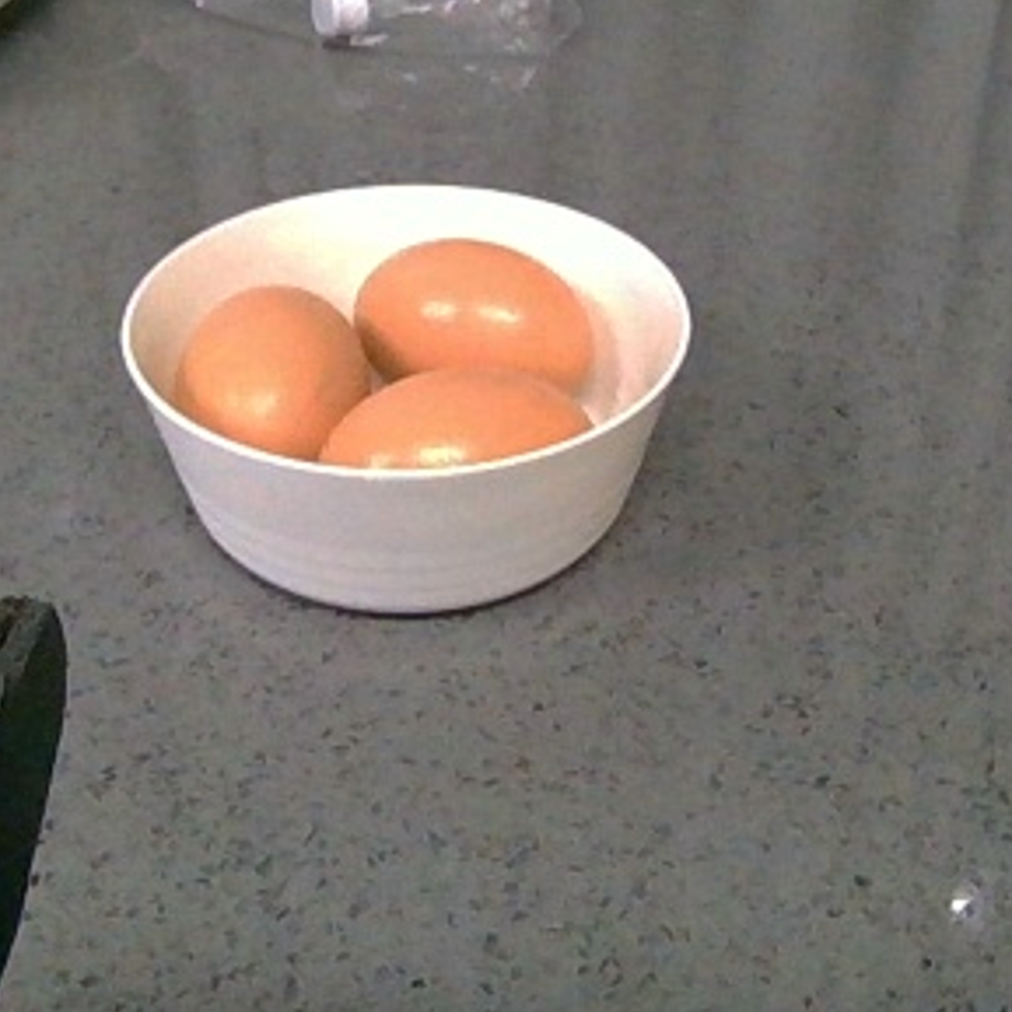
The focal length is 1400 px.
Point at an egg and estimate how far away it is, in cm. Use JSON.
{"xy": [446, 299], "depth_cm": 31.6}
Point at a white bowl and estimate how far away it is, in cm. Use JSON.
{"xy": [355, 541], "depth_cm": 25.8}
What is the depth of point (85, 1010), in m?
0.208
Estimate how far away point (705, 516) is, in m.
0.311
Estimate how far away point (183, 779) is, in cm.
24.5
